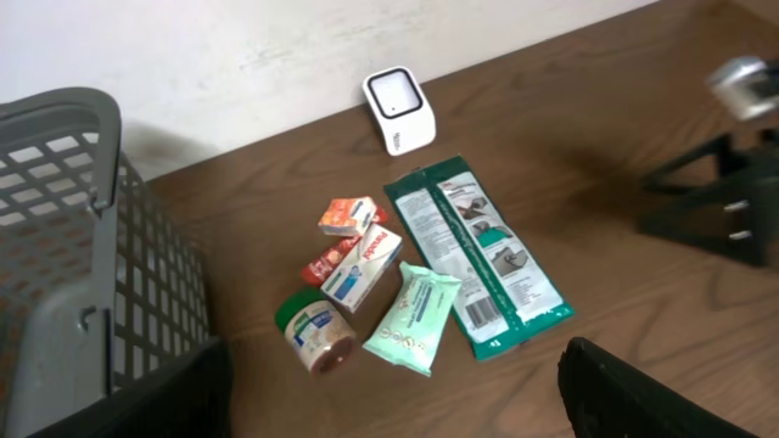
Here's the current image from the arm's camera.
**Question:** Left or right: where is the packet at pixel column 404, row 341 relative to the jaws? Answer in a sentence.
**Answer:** In this image, the packet at pixel column 404, row 341 sits on the gripper's right.

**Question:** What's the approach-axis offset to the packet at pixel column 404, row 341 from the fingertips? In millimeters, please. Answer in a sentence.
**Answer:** The approach depth from the fingertips to the packet at pixel column 404, row 341 is about 291 mm.

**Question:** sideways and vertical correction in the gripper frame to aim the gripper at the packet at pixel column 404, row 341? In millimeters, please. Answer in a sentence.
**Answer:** To line the gripper up with the packet at pixel column 404, row 341 in its own frame, it should move 14 mm right and 268 mm down.

